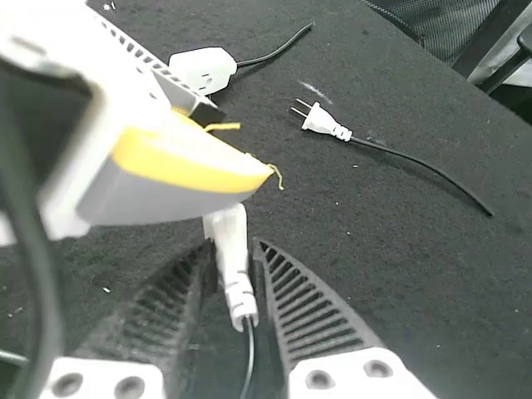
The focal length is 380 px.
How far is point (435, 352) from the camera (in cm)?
22.4
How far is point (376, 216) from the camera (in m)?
0.272
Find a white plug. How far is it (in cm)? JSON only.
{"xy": [205, 70], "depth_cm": 27.2}
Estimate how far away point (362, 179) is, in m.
0.290
